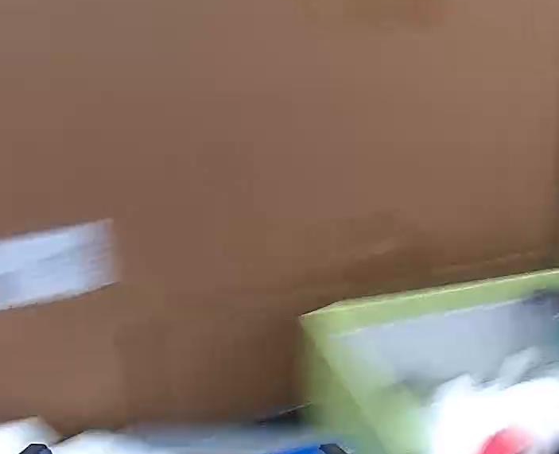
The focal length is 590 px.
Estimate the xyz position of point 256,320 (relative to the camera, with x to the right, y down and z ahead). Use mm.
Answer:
(-15, 60, 376)

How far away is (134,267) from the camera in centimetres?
34.3

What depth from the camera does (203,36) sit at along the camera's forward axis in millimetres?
305

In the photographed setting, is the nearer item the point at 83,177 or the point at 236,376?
the point at 83,177

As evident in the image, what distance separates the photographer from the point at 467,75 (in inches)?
13.81

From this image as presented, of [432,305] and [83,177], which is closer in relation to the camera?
[83,177]

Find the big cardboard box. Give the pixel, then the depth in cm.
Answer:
(111, 91), 30.3 cm

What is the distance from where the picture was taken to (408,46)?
1.098 feet

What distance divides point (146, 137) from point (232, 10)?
3.34 inches

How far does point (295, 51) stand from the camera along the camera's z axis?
0.32 metres

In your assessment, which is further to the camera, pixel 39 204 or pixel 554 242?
pixel 554 242

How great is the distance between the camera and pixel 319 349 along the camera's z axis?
348 millimetres

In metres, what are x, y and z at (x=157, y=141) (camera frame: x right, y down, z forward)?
(-0.066, -0.048, 0.320)

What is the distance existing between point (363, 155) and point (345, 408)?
14.8cm

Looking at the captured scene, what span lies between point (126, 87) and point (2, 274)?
0.13 m

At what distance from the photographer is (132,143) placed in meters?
0.32

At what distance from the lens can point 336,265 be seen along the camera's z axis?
1.234 feet

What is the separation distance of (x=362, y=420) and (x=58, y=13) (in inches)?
10.55
